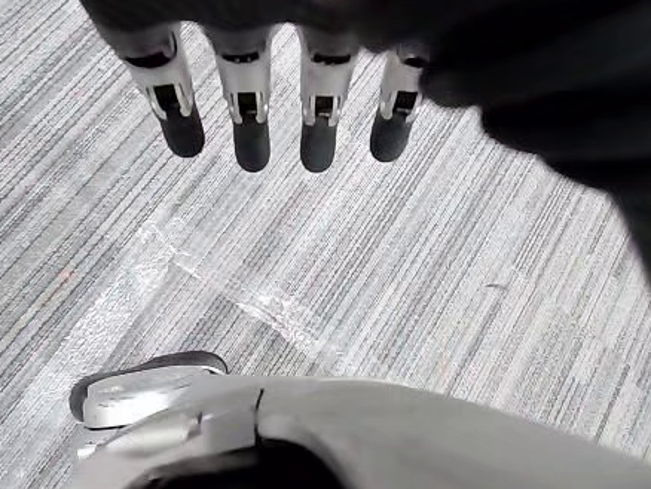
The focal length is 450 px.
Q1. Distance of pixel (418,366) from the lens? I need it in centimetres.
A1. 62.5 centimetres

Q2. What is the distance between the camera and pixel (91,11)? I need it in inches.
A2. 3.2 inches

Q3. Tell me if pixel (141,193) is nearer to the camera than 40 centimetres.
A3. no

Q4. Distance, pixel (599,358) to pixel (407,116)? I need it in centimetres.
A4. 71.1 centimetres

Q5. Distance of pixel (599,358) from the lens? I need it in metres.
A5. 0.740 metres

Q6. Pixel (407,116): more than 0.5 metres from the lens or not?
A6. no

